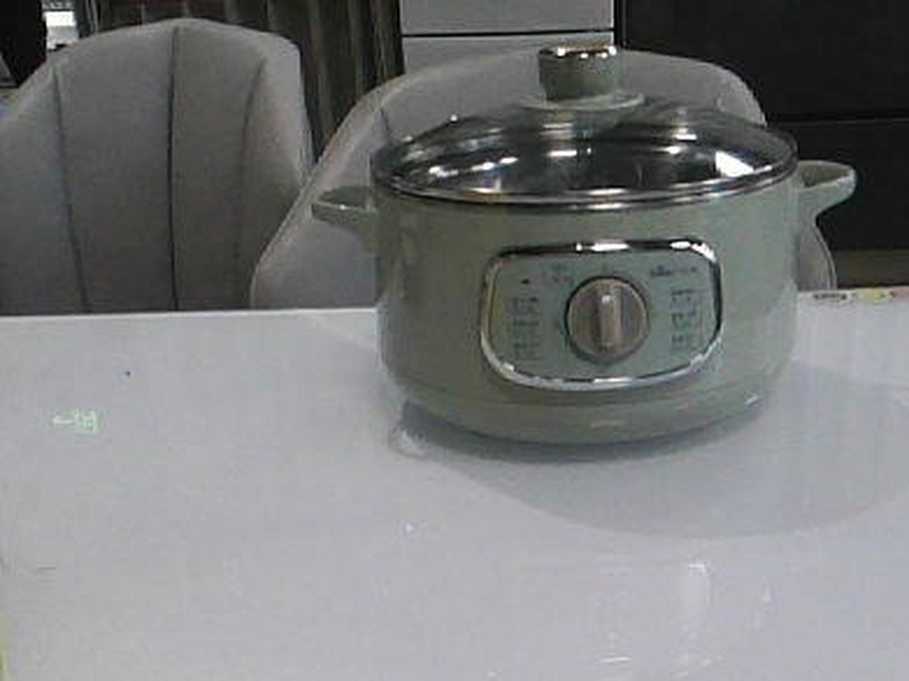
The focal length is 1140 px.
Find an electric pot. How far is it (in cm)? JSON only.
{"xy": [584, 245], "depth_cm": 55.4}
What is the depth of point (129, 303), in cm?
156.6
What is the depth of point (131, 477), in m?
0.624
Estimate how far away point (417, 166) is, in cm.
62.9
